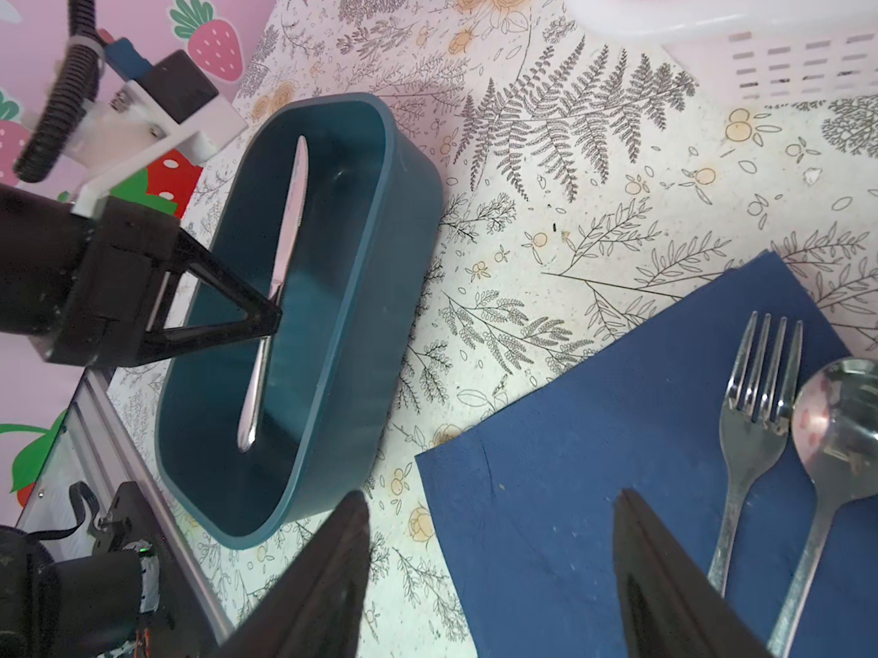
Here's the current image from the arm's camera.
- Hey, quick one: is the teal tray at column 400, row 266 or the fork at column 758, row 408 closer to the gripper's fingertips? Answer in JSON.
- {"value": "fork"}
- Pick the one closer to the gripper's fingertips: the white basket at column 751, row 14 or the knife at column 287, row 226? Answer in JSON.
- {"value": "white basket"}
- hey, quick one: which side does the paper napkin at column 583, row 414 need to scoot toward to be centred horizontally in the picture? Answer in JSON.
- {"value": "left"}
- How does the white basket at column 751, row 14 compare with the paper napkin at column 583, row 414 in distance from the camera? Answer closer or farther. Answer in JSON.
- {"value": "closer"}
- To head to the paper napkin at column 583, row 414, should the knife at column 287, row 226 move down or up in the image? Answer in JSON.
- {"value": "down"}
